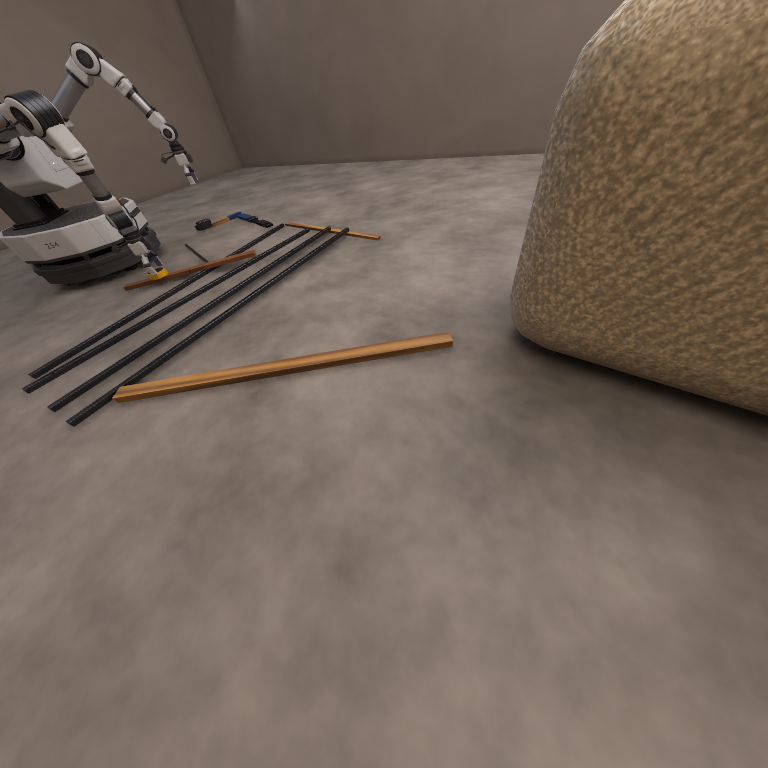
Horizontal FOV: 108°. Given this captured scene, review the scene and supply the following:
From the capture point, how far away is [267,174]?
9.544ft

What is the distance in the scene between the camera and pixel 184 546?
19.44 inches

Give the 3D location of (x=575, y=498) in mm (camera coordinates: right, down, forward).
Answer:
(329, 197, 472)

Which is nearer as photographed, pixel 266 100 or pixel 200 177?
pixel 266 100

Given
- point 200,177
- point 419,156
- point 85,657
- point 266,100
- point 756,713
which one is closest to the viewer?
point 756,713

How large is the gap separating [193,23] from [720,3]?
170.66 inches

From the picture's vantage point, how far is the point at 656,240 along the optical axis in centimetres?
40.7

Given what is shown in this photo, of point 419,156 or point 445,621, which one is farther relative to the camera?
point 419,156

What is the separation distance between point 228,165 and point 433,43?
256.4cm

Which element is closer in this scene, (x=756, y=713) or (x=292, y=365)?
(x=756, y=713)

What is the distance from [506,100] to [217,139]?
306.2cm

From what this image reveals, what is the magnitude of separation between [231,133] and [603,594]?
4.71 meters

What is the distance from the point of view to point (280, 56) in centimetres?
245.6

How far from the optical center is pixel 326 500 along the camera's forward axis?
20.45 inches

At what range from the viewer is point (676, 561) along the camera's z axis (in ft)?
1.31

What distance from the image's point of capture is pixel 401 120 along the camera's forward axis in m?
2.38

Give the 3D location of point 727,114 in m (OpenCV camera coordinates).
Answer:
(0.386, -0.303, 0.309)

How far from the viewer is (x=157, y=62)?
2522mm

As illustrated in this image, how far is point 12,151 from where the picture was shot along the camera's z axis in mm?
1037

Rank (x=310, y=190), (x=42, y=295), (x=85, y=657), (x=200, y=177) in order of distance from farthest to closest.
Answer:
(x=200, y=177) → (x=310, y=190) → (x=42, y=295) → (x=85, y=657)

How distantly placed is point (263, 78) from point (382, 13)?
52.40 inches

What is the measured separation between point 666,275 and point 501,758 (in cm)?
66.9

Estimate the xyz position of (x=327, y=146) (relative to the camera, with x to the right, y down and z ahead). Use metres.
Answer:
(-0.576, -2.420, 2.801)
